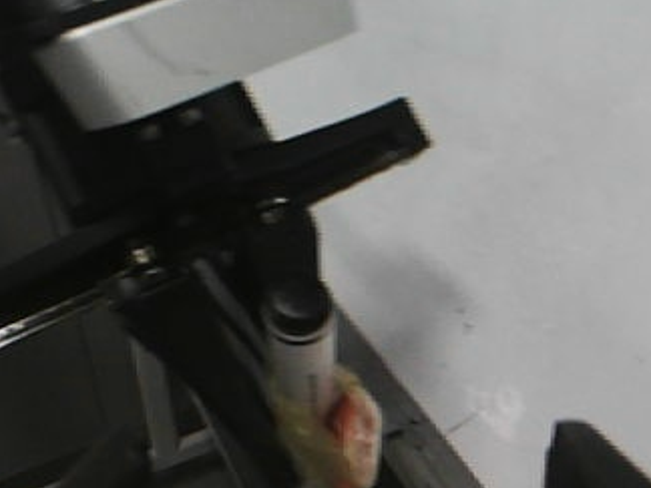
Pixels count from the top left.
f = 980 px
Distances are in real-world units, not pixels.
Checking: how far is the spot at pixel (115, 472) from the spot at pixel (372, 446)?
about 16.0 cm
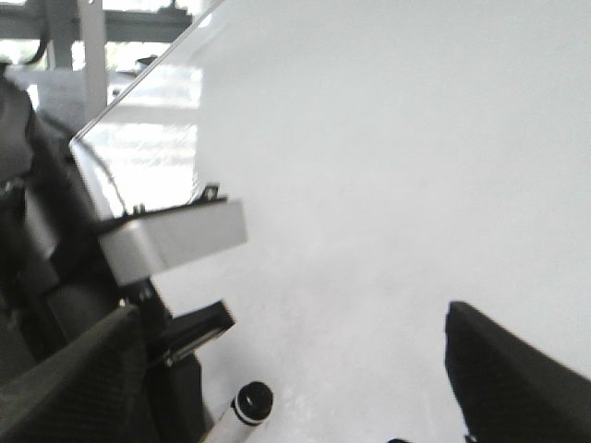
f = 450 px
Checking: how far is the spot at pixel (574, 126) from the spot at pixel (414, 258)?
about 14.8 cm
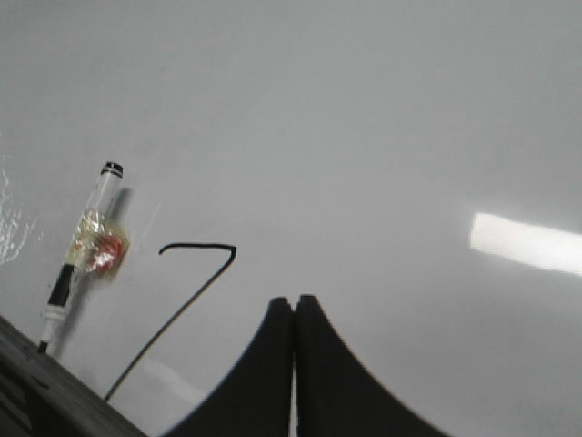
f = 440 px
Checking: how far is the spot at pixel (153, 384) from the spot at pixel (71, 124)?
about 27.2 cm
